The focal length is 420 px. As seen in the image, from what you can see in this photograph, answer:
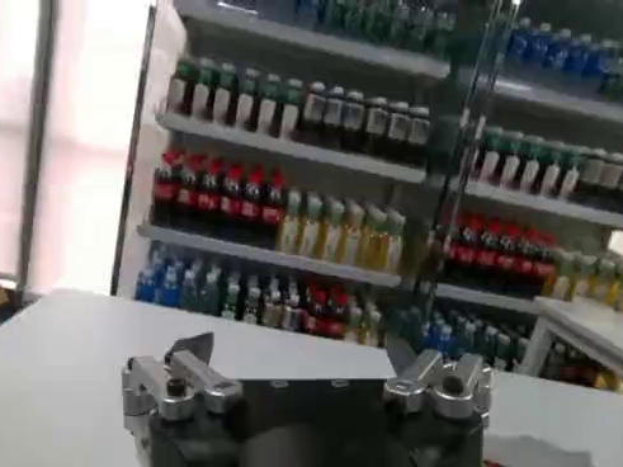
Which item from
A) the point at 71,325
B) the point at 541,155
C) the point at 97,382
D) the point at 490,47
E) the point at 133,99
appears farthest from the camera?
the point at 133,99

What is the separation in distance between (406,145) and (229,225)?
652 millimetres

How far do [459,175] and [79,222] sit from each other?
1.677m

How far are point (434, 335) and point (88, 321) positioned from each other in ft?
4.096

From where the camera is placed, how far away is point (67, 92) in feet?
5.880

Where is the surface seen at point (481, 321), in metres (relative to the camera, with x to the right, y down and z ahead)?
(0.634, 0.331, 1.619)

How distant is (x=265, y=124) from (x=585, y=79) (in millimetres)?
1092

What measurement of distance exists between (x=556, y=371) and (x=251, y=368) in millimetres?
1459

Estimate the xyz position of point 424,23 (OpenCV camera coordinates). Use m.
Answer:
(0.368, -0.690, 1.414)

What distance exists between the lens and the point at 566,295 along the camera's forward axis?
1.550 m

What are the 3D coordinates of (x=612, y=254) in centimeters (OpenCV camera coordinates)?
(117.0, 8.3, 172.6)

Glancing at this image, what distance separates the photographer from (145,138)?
123.8 cm

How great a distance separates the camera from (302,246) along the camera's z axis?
55.46 inches

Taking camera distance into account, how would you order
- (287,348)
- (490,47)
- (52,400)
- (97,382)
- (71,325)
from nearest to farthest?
(52,400)
(97,382)
(71,325)
(287,348)
(490,47)

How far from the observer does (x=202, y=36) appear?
153.2cm

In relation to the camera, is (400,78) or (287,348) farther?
(400,78)

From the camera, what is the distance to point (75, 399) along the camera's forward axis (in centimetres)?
38.2

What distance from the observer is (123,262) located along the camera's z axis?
1286 millimetres

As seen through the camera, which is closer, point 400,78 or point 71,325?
point 71,325

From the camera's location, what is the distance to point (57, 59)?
1760 millimetres

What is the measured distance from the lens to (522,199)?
1464 mm

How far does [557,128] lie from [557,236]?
45.4 cm

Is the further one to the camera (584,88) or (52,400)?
(584,88)
